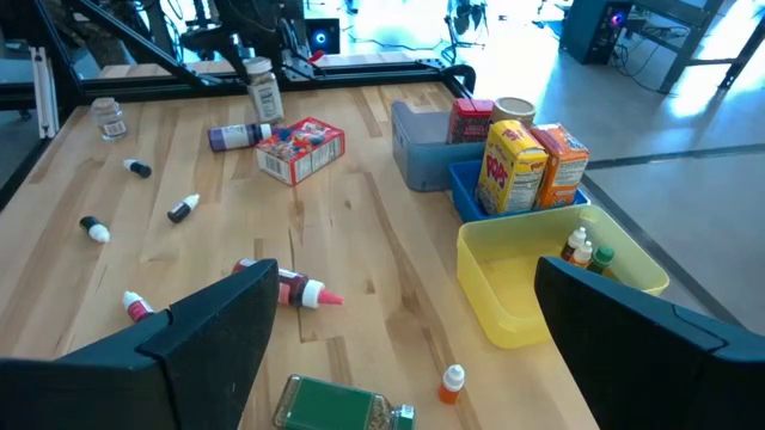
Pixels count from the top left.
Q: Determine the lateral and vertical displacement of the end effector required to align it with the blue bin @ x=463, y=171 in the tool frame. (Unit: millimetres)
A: 102 mm to the right, 77 mm down.
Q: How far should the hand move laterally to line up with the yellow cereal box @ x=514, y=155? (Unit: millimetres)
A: 138 mm to the right.
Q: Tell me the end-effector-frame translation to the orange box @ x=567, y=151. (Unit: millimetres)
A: 198 mm to the right, 31 mm down, 332 mm forward.
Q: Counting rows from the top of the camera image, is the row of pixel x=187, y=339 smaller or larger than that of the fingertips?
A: Larger.
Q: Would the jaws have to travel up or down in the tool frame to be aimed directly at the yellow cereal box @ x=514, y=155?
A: Down.
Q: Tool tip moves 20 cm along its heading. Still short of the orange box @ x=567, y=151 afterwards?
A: Yes.
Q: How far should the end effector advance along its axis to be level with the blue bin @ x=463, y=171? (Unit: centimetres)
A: 41.6 cm.
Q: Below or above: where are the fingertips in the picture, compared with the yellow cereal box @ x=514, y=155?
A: Below.
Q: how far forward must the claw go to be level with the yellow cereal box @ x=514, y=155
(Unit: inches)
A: 12.9 in.
